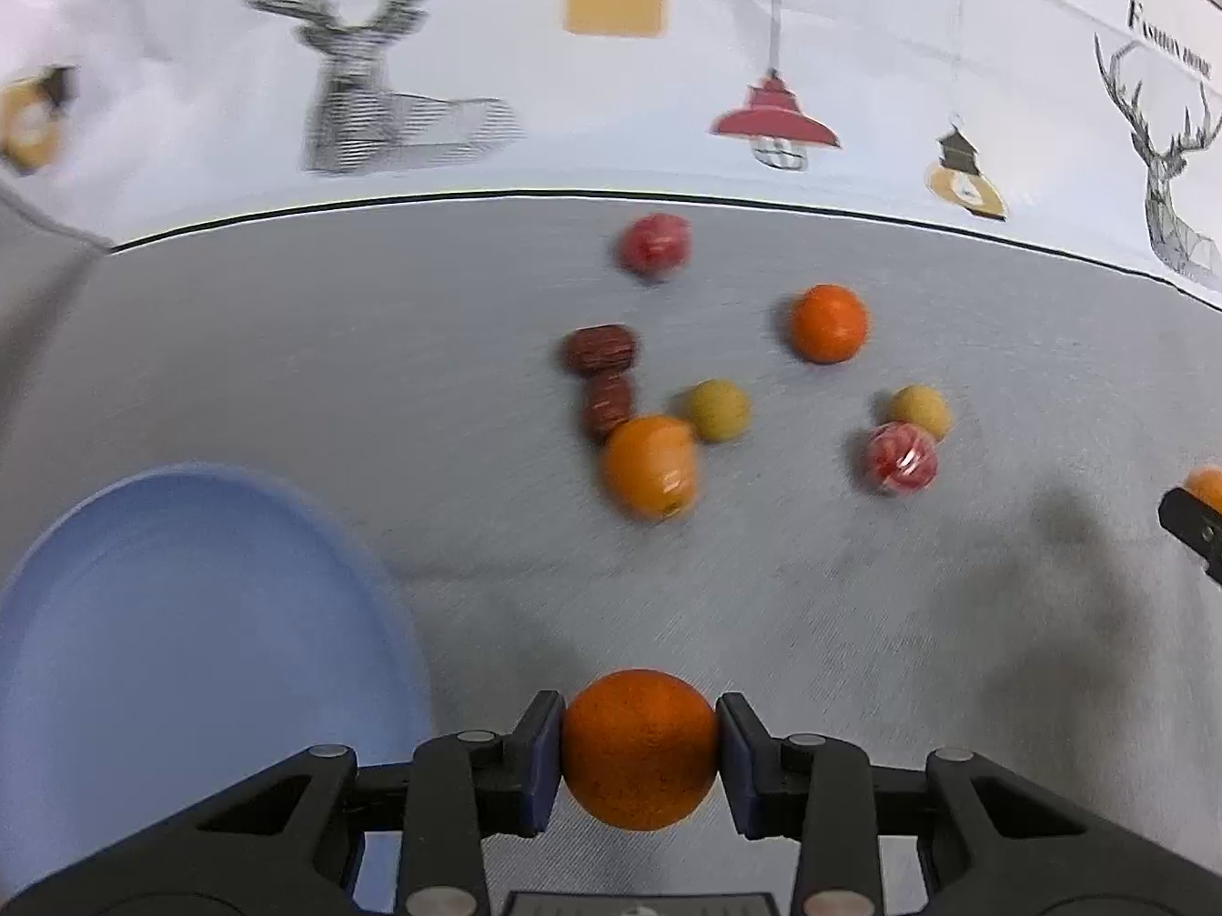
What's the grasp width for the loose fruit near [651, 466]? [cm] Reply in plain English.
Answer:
Around 3.6cm, I'd say.
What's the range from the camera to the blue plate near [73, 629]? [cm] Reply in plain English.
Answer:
Estimated at 19.2cm.
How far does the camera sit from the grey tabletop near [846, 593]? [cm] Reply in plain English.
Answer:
It's 25.6cm away.
